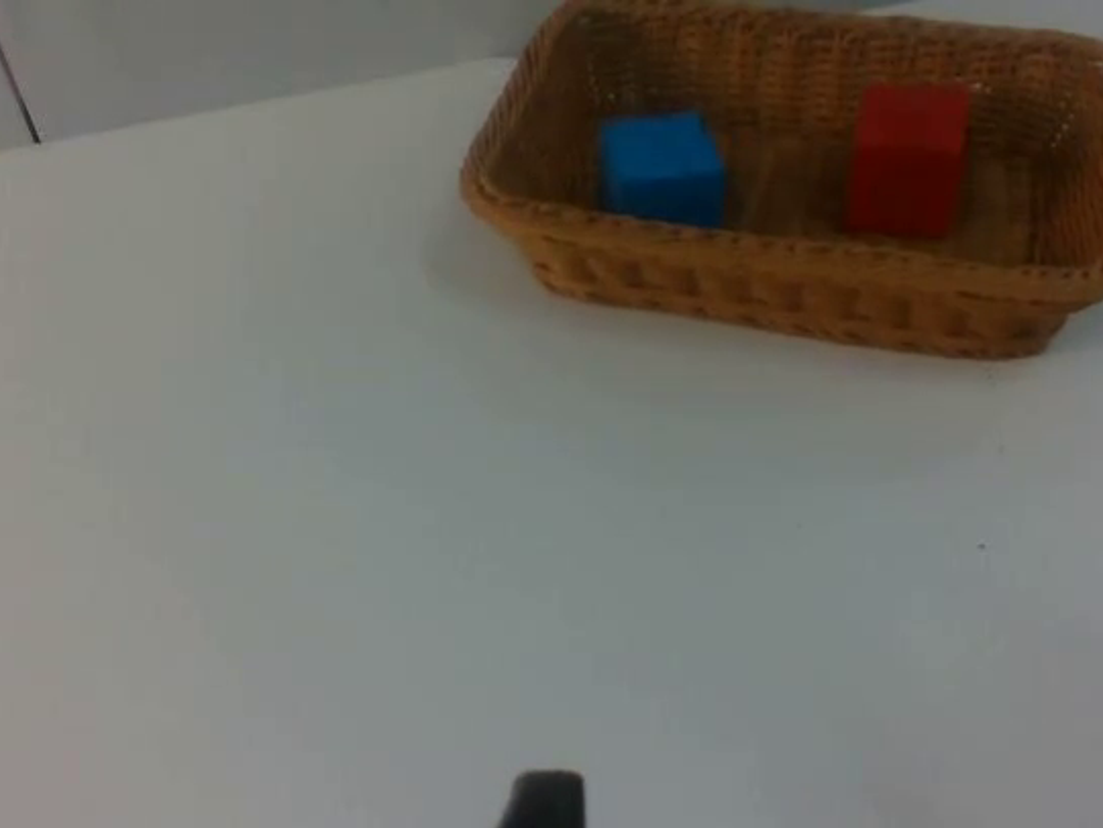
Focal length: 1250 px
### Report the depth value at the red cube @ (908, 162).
22.4 inches

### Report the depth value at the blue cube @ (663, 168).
22.2 inches

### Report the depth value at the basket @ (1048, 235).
23.4 inches

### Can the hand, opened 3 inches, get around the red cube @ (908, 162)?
yes

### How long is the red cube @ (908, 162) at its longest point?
2.7 inches

